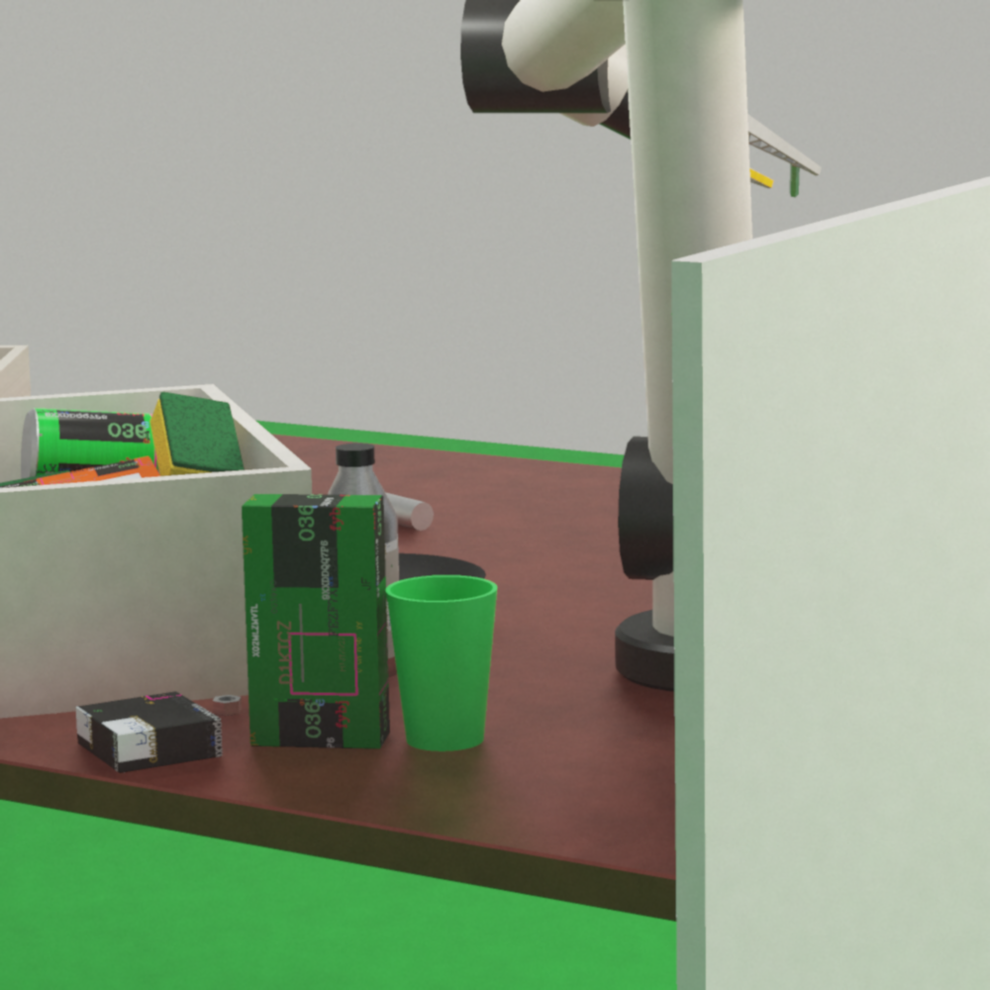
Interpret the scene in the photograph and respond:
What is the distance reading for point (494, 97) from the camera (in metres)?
2.585

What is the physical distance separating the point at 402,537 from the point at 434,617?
0.708 m

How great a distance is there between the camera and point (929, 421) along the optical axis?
6.806 feet

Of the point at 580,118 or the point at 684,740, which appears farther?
the point at 580,118

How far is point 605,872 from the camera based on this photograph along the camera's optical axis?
1883mm

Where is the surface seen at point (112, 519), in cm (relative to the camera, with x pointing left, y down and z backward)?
(28.2, 1.8, -222.6)

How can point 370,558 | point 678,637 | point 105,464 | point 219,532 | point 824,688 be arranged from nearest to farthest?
1. point 678,637
2. point 824,688
3. point 370,558
4. point 219,532
5. point 105,464

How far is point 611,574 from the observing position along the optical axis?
264.0 cm

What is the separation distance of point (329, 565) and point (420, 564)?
0.506 meters

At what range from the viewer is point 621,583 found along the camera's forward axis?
2.607 m

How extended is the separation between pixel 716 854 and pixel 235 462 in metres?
0.689

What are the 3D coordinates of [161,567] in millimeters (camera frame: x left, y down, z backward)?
(248, 54, -2244)

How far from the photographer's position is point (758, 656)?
1.872m

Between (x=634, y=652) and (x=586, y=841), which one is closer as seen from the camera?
(x=586, y=841)

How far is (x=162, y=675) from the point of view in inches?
88.98

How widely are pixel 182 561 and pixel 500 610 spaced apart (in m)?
0.366

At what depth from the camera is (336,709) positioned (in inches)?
83.99
